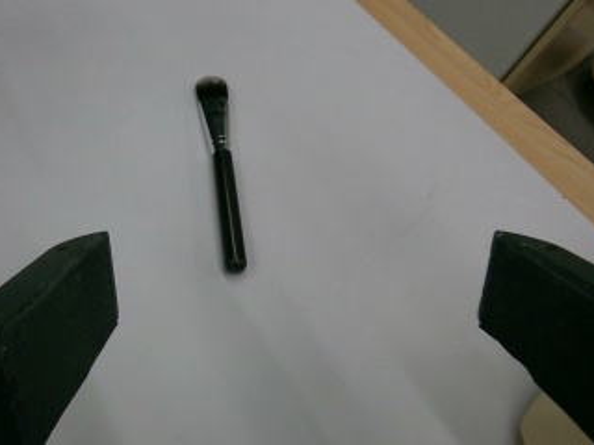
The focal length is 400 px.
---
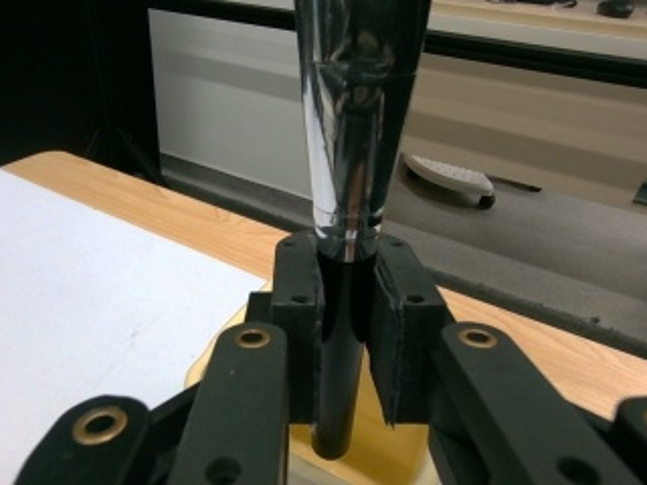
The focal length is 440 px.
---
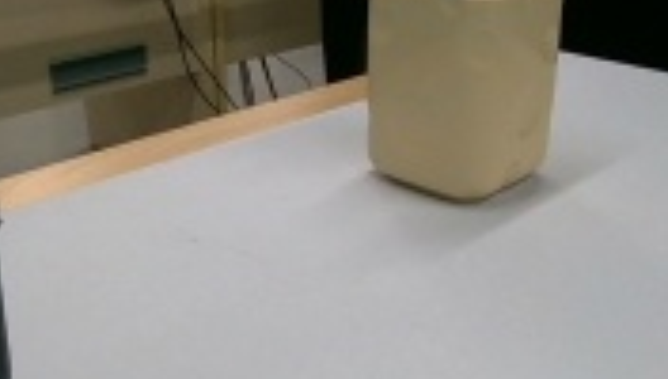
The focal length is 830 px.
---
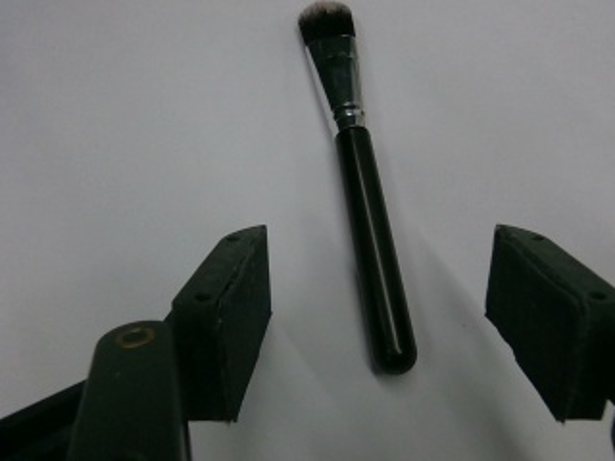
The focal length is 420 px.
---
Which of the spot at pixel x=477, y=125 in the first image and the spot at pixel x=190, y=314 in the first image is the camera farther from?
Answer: the spot at pixel x=477, y=125 in the first image
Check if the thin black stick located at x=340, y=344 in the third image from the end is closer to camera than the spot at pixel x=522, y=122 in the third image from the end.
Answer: yes
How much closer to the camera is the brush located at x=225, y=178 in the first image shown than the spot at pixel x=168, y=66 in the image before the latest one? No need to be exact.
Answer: 1475 mm
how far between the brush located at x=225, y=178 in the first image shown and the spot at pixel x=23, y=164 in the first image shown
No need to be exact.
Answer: 108 mm
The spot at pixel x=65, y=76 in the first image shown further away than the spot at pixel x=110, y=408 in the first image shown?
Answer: yes
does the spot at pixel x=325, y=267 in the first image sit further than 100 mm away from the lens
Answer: yes
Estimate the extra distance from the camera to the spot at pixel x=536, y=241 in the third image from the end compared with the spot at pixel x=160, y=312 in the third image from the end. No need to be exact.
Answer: 1324 mm
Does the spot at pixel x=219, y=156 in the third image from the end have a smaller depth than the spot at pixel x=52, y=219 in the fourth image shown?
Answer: no
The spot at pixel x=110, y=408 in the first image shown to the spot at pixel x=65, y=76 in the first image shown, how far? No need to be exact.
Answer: 200 mm
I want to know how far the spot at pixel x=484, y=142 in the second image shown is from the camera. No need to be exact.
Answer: 1254 mm
